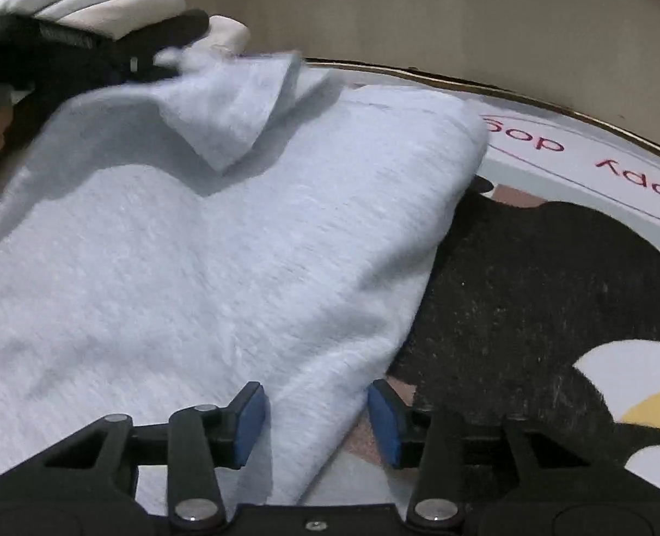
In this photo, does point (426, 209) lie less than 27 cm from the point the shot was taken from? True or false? true
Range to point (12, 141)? 28.4 cm, roughly.
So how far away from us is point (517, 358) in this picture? Depth: 15.8 cm.
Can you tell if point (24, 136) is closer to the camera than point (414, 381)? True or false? false
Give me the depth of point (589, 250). Looks like 20.0 cm.
